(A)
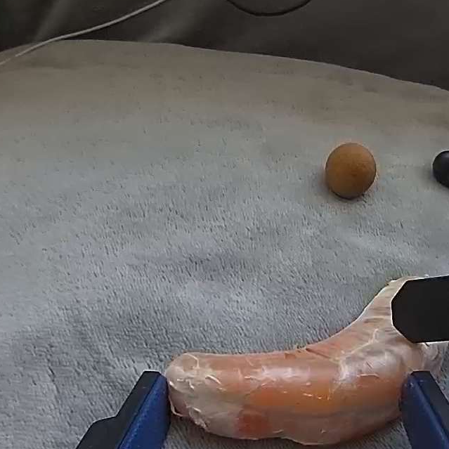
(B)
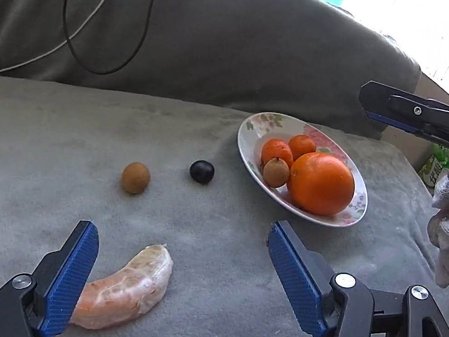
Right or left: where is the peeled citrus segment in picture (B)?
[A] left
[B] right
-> A
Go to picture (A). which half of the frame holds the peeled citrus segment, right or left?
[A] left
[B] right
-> B
